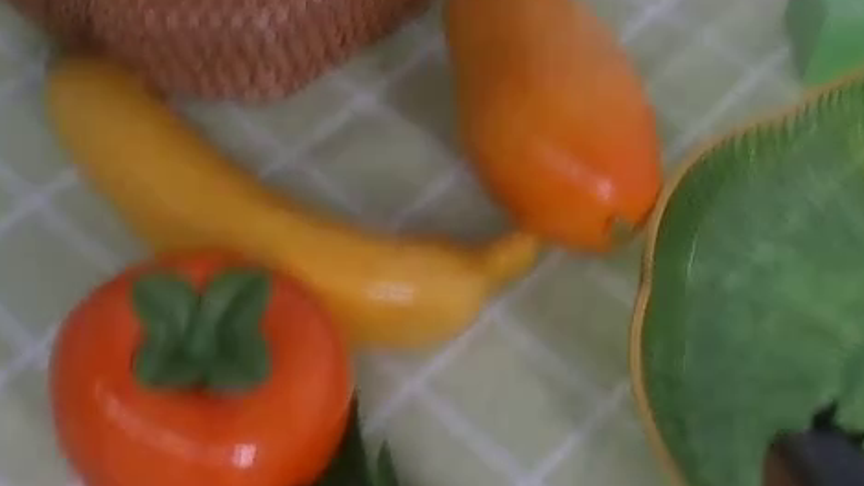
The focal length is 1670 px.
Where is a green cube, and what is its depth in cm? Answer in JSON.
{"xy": [848, 2], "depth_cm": 61.6}
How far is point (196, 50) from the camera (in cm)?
59.2
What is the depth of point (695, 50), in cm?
64.5
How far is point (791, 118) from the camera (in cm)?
56.8
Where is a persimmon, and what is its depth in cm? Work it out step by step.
Location: (201, 370)
Edges: (54, 425), (349, 359)
Size in the image = √((349 - 54)² + (425 - 359)²) = 302 px
Real size ≈ 8.6 cm
Distance from the camera = focal length · real size / size in the image = 1670 · 8.6 / 302 = 47.6 cm
